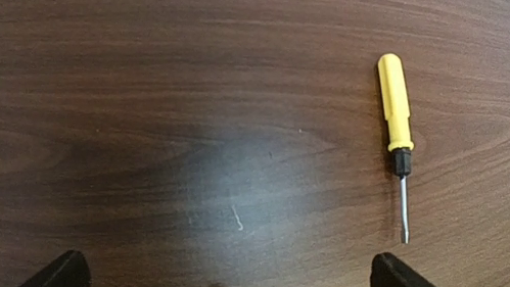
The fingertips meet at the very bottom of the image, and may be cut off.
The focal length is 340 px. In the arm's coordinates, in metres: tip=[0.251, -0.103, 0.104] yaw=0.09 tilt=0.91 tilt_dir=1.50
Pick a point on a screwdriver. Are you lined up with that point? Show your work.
Screwdriver: at (390, 66)
Spot straight below the gripper: (194, 266)
Gap right in the image ≈ 0.145 m
Gap up in the image ≈ 0.141 m
Image right, in the arm's axes = (cos(yaw), sin(yaw)) = (cos(0.09), sin(0.09)) = (0.996, 0.090)
Image up, in the arm's axes = (-sin(yaw), cos(yaw)) = (-0.090, 0.996)
Move = gap right × image right + gap up × image up = 0.145 × (0.996, 0.090) + 0.141 × (-0.090, 0.996) = (0.132, 0.153) m
Target = tip + move = (0.251, -0.103) + (0.132, 0.153) = (0.383, 0.050) m
Length of the move = √(0.132² + 0.153²) = 0.202 m
Lined up (within 0.02 m)? 0.202 ≥ 0.02, so no
